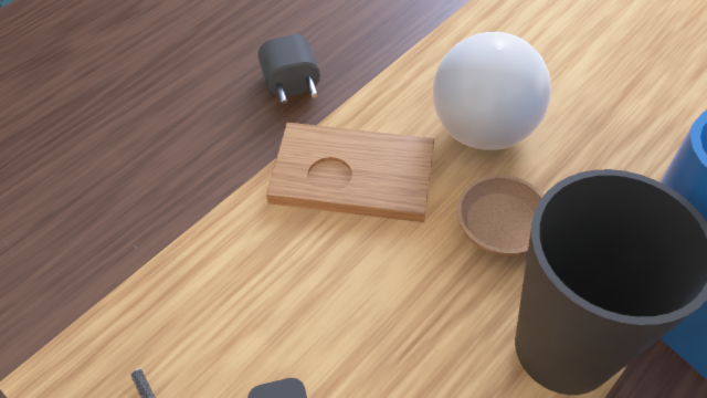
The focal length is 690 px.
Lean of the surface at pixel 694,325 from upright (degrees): 0
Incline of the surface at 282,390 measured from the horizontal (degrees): 0
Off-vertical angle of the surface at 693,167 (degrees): 0
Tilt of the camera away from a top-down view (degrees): 36
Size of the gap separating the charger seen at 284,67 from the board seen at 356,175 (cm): 1.4
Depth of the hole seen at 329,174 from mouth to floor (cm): 0.3
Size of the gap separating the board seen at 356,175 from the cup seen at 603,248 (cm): 7.3
